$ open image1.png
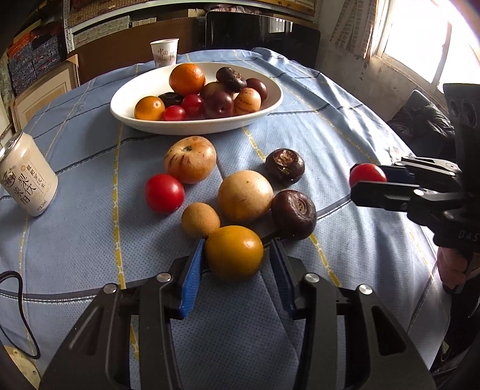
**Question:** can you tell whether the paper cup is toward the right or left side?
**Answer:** Left.

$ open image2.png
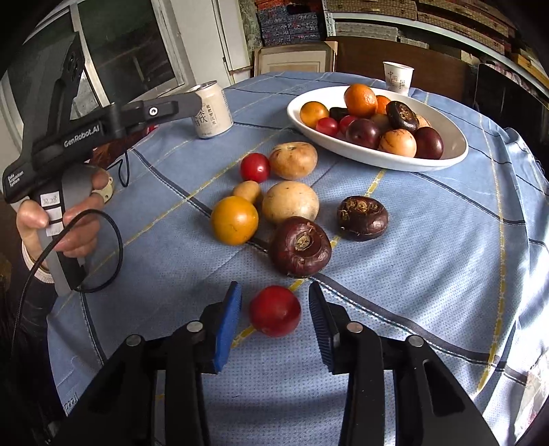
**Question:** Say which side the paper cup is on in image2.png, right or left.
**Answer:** Right.

